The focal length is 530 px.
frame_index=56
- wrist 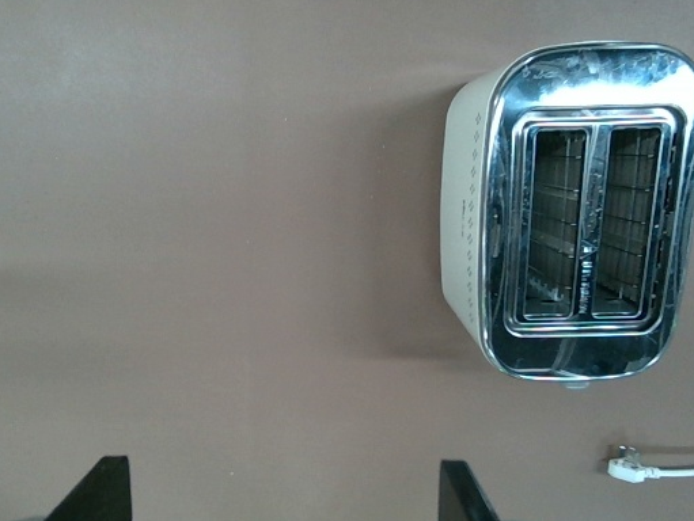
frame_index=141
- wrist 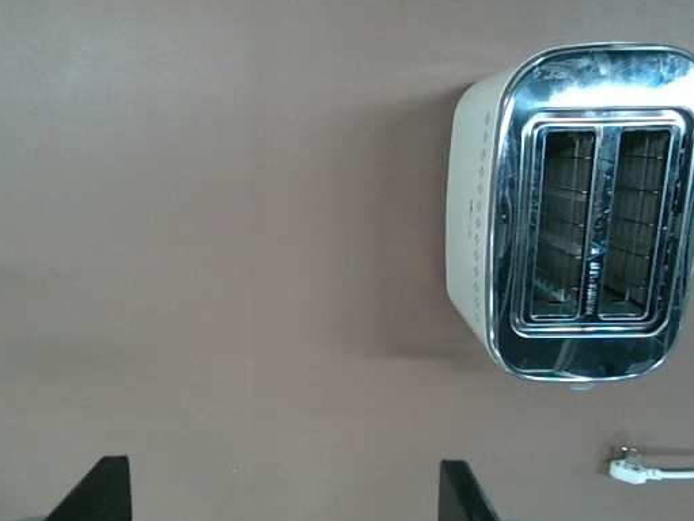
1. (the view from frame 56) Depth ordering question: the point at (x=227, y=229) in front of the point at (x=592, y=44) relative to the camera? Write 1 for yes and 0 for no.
0
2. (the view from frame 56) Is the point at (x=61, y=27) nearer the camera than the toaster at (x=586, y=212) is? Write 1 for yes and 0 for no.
0
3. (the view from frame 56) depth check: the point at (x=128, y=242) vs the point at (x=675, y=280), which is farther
the point at (x=128, y=242)
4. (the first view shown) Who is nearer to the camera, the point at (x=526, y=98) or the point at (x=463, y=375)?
the point at (x=526, y=98)
